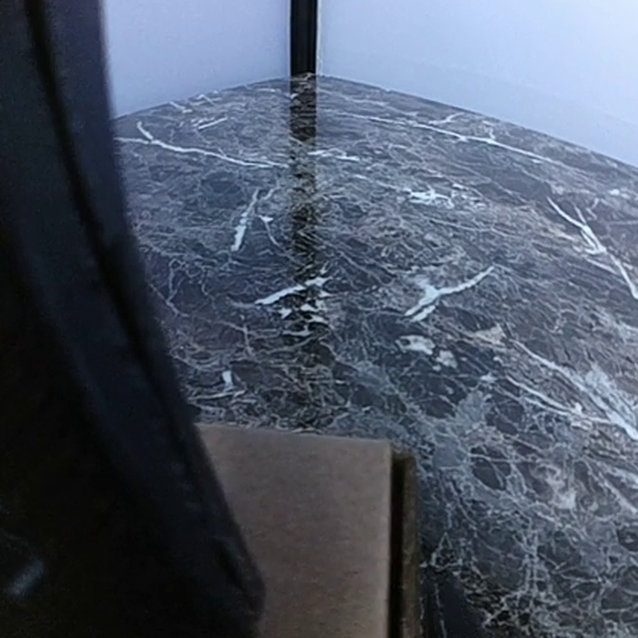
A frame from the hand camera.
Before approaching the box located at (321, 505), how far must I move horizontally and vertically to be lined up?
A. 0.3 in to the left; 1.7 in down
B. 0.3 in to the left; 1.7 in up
B
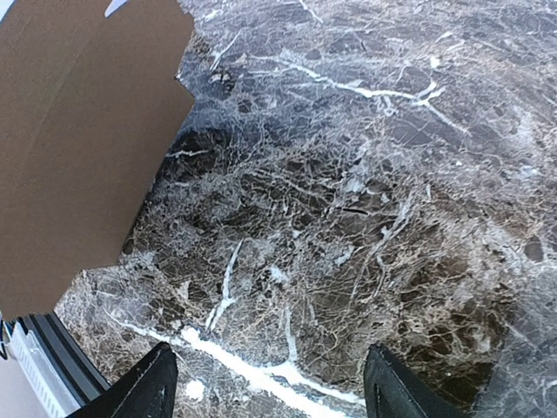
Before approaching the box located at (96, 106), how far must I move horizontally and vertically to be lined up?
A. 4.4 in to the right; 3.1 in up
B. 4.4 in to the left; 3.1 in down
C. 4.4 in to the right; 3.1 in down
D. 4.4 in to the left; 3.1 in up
D
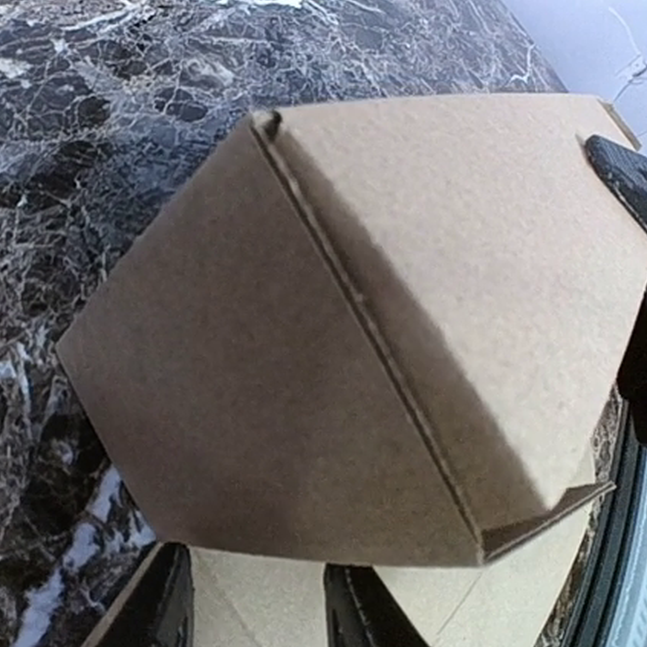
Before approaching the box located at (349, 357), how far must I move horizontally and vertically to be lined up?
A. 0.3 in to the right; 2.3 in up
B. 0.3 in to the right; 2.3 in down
A
